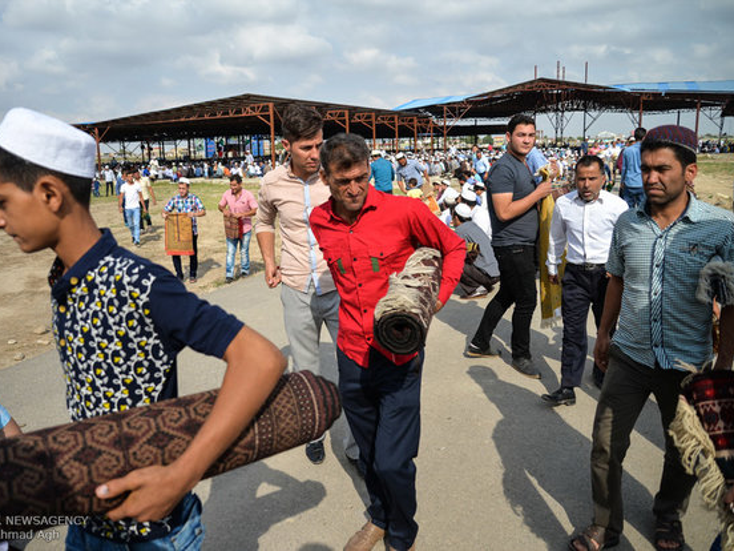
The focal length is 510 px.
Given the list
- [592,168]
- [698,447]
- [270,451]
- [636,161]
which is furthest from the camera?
[636,161]

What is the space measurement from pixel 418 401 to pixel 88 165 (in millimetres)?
1920

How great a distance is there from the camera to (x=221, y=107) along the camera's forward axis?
28772 mm

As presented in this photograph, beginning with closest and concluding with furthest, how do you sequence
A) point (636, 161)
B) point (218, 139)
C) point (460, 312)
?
point (460, 312) < point (636, 161) < point (218, 139)

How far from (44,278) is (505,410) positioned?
33.6ft

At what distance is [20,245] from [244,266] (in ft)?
29.4

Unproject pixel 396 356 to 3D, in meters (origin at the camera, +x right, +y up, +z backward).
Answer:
(0.15, -0.39, -2.53)

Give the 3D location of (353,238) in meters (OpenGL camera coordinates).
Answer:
(-0.07, 0.19, -2.67)

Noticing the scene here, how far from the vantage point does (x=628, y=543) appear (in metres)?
2.90

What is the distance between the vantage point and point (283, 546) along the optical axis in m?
2.91

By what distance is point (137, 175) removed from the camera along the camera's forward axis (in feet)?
53.3

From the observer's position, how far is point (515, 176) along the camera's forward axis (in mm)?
4839

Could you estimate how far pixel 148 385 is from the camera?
4.73ft

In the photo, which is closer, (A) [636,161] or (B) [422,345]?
(B) [422,345]

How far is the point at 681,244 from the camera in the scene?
8.44ft

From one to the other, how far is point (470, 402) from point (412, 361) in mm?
2201

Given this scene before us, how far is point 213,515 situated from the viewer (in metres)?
3.18

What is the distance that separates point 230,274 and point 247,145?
53104 mm

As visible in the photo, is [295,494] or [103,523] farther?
[295,494]

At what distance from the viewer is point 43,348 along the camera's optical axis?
6528 millimetres

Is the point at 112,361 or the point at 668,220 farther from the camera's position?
the point at 668,220

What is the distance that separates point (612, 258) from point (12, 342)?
285 inches

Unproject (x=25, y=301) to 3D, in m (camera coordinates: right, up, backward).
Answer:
(-6.16, -0.47, -9.09)
